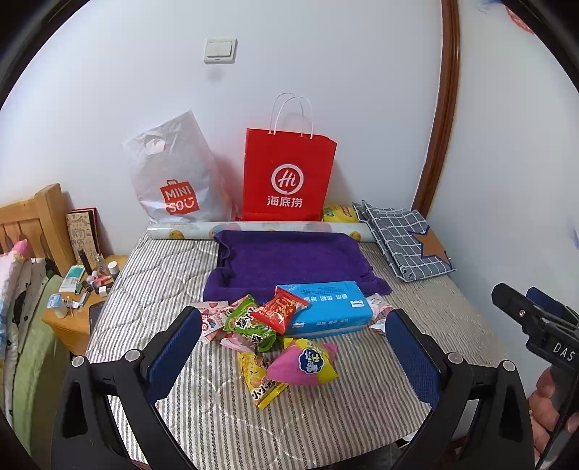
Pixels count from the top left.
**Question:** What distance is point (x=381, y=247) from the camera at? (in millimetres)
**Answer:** About 603 millimetres.

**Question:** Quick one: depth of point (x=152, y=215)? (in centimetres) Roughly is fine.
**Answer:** About 51 centimetres.

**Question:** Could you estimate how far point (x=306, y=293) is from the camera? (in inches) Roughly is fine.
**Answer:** About 14 inches.

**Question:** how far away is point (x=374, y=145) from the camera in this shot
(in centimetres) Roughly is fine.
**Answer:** About 68 centimetres.

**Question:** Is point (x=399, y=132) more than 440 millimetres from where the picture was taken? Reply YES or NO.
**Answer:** YES.

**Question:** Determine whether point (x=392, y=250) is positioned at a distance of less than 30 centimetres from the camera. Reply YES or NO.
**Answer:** NO.

